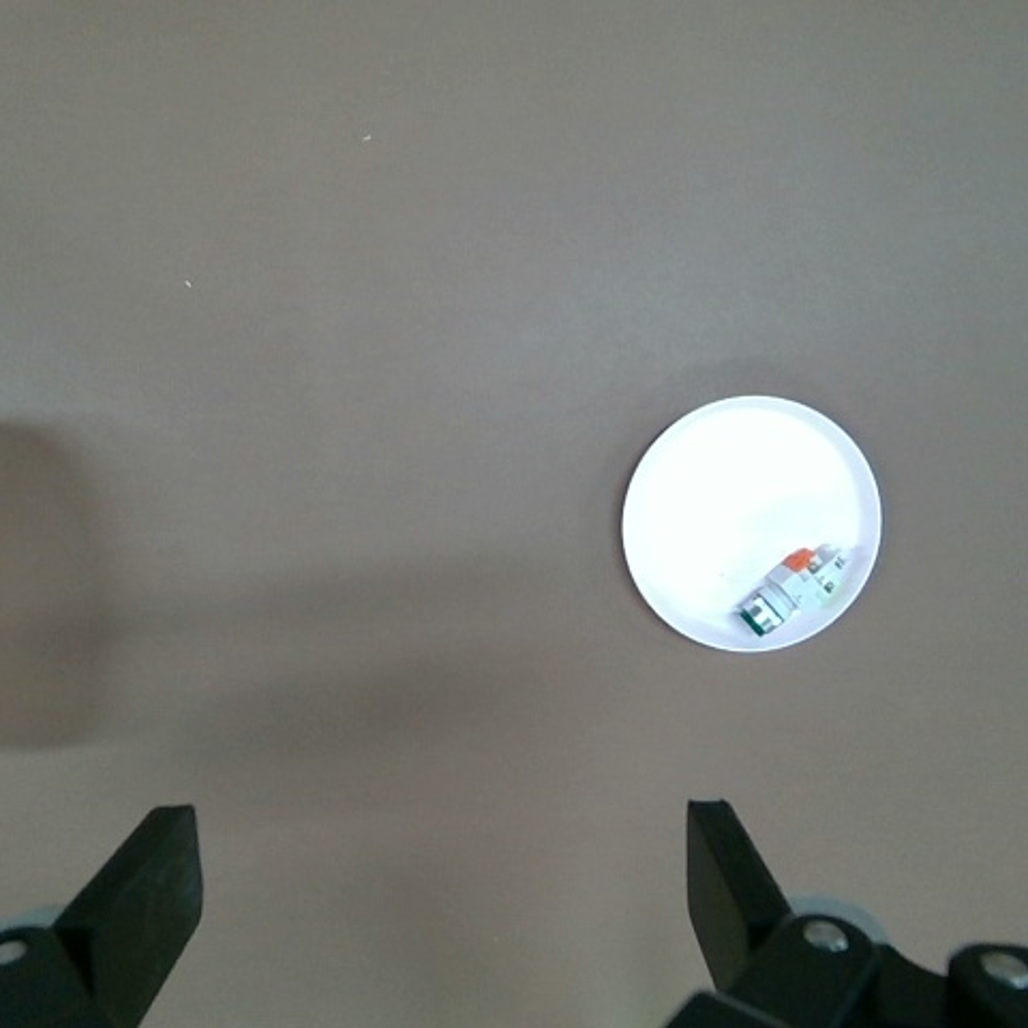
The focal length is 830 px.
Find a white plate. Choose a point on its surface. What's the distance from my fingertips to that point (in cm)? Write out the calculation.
Where the fingertips would meet: pixel (443, 819), depth ≈ 16.4 cm
White plate: pixel (752, 480), depth ≈ 60.1 cm
Ahead = object depth - fingertip depth = 60.1 - 16.4 = 43.7 cm
Right of the fingertips ≈ 19.6 cm
Down from the fingertips ≈ -8.6 cm
Straight-line distance = √(ahead² + right² + down²) = √(43.7² + 19.6² + (-8.6)²) = 48.7 cm
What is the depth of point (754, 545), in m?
0.60
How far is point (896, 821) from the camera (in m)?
0.63
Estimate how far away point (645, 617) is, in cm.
61.9
